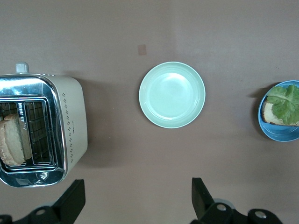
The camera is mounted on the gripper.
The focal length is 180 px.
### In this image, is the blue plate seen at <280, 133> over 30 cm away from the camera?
yes

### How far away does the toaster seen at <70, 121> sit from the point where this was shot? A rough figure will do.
~42 cm

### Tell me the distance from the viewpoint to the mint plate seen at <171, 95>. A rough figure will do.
~56 cm

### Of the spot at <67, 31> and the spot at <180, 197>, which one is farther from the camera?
the spot at <180, 197>

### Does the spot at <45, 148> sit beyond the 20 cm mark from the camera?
yes

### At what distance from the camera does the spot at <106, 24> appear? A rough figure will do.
~52 cm

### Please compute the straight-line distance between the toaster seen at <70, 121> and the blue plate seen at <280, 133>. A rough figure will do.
~65 cm

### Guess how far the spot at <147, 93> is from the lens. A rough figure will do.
~55 cm

